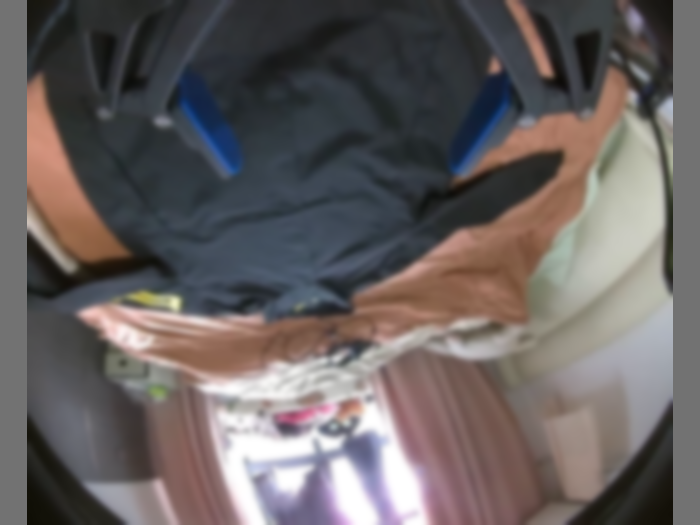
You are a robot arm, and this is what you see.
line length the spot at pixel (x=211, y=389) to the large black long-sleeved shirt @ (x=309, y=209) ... 98.1 centimeters
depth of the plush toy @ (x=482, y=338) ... 95.3 centimeters
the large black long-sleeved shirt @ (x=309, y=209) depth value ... 35.6 centimeters
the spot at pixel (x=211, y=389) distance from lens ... 83.8 centimeters
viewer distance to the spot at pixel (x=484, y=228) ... 60.2 centimeters
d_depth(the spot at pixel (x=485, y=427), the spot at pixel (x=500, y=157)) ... 73.3 centimeters
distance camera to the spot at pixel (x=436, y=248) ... 61.2 centimeters
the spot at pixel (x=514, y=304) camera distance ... 80.8 centimeters
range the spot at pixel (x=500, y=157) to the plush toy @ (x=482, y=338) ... 87.4 centimeters
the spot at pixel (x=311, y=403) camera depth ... 136.1 centimeters
